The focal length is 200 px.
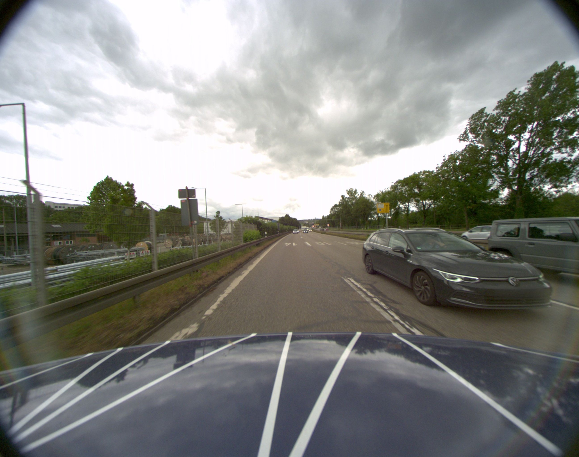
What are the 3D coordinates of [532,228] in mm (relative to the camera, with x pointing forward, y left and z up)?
(6550, -7798, 59)

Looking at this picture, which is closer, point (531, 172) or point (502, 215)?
point (531, 172)

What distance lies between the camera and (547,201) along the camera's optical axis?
26533 mm

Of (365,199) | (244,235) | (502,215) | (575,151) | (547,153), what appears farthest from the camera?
(365,199)

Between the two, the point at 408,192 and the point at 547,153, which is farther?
the point at 408,192

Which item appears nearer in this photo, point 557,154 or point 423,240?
point 423,240

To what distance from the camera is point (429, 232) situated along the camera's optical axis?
34.6m

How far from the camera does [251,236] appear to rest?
1570 cm

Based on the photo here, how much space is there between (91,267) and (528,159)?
1520 inches

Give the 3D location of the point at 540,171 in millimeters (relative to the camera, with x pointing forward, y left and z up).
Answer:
(23760, -29212, 6984)

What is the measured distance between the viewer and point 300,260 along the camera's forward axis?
34.6 ft

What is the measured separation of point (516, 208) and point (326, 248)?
3813 centimetres

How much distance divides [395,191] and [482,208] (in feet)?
75.5

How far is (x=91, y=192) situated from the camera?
1912 inches

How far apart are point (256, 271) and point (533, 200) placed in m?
44.2

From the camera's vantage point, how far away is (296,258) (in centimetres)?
1128

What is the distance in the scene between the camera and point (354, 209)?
69917mm

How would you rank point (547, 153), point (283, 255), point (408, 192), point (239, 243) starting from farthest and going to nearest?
point (408, 192) > point (547, 153) > point (239, 243) > point (283, 255)

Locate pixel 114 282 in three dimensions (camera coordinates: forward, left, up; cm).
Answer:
(546, 472, -140)

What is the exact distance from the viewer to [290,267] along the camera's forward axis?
8838 mm

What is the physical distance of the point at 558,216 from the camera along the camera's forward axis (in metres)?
29.9

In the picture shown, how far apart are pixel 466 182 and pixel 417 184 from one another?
60.1 feet

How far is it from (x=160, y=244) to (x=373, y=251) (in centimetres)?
620
